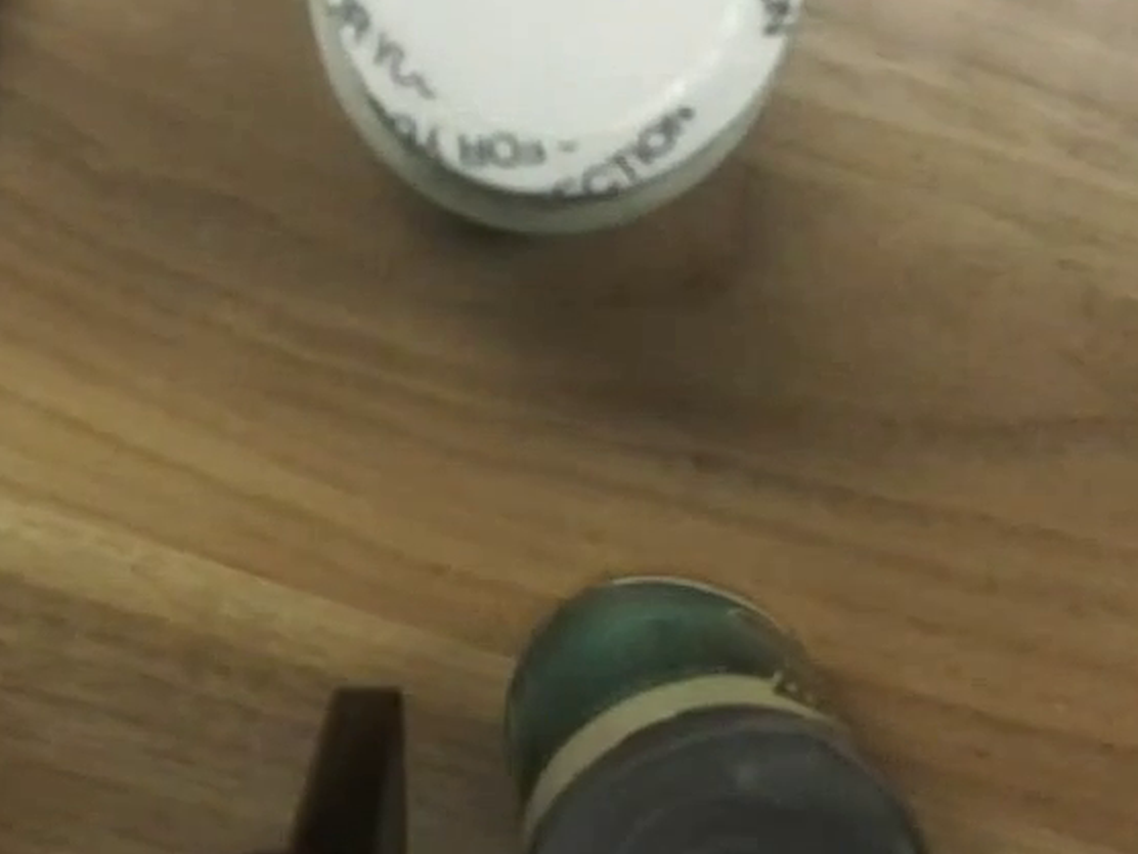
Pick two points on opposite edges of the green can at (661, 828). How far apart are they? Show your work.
True span ≈ 4.1 cm
Edge pixels: (524, 837), (908, 814)
Apparent span = sqrt((908 - 524)^2 + (837 - 814)^2) = 385 px
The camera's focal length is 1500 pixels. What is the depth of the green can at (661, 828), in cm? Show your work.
Depth = focal length * true span / apparent span = 1500 * 4.1 / 385 = 16.0 cm
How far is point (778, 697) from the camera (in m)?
0.167
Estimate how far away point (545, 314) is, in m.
0.208
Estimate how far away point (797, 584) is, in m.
0.218
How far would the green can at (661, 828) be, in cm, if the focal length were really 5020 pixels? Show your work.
Depth = focal length * true span / apparent span = 5020 * 4.1 / 385 = 53.5 cm
